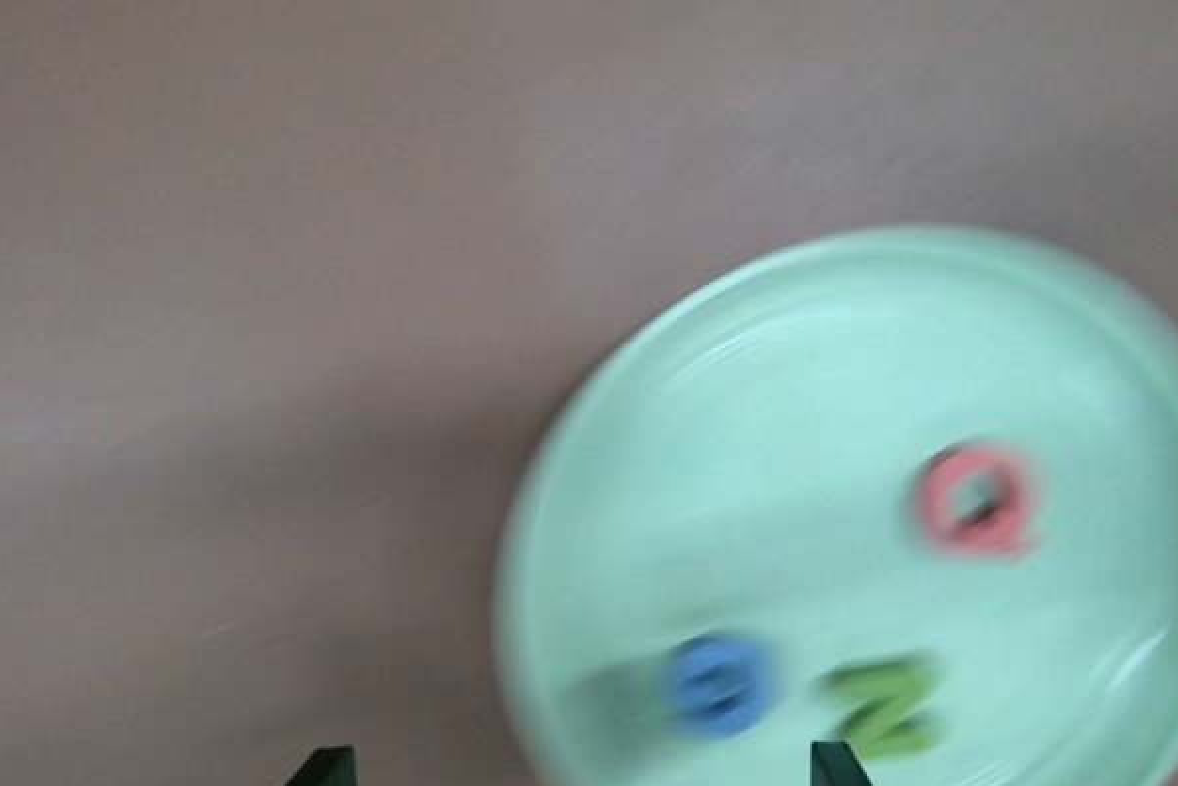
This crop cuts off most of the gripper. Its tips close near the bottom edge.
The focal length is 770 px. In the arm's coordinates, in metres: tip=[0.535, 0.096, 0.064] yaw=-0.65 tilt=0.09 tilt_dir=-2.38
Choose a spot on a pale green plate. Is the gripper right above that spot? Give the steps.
Pale green plate: pixel (723, 480)
Spot straight below the gripper: (597, 643)
Offset right in the image ≈ 0.037 m
Offset up in the image ≈ 0.046 m
Image right, in the arm's axes = (cos(yaw), sin(yaw)) = (cos(-0.65), sin(-0.65)) = (0.796, -0.605)
Image up, in the arm's axes = (-sin(yaw), cos(yaw)) = (0.605, 0.796)
Move = offset right · image right + offset up · image up = 0.037 · (0.796, -0.605) + 0.046 · (0.605, 0.796) = (0.057, 0.014) m
Target = tip + move = (0.535, 0.096) + (0.057, 0.014) = (0.592, 0.110) m
Distance to move = √(0.057² + 0.014²) = 0.059 m
Lined up (within 0.02 m)? 0.059 ≥ 0.02, so no
